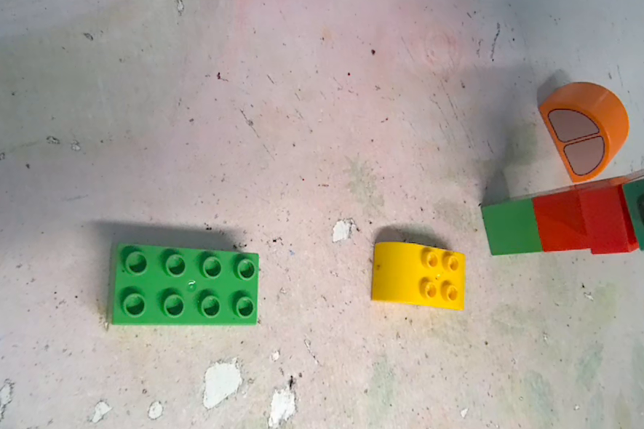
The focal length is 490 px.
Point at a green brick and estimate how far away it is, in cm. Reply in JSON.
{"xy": [175, 287], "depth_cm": 21.0}
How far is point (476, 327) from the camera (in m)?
0.32
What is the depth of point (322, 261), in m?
0.27
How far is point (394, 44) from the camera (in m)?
0.30
